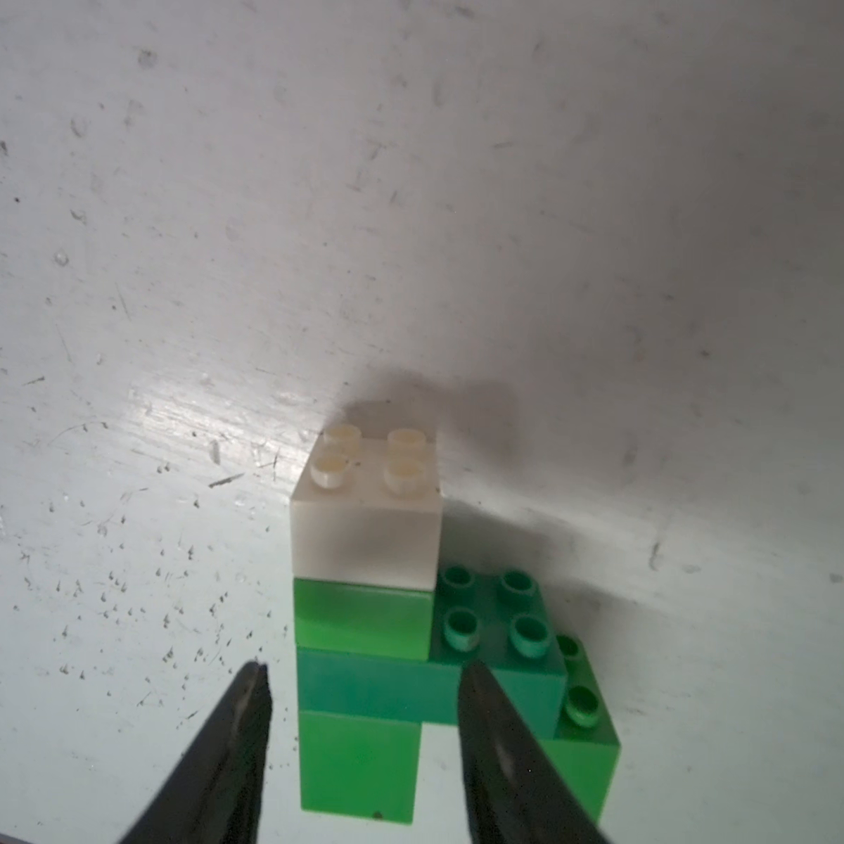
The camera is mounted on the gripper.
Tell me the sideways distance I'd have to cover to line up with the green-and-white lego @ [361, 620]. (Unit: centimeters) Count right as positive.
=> -0.1
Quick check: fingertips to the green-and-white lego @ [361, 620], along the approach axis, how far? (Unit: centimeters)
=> 1.5
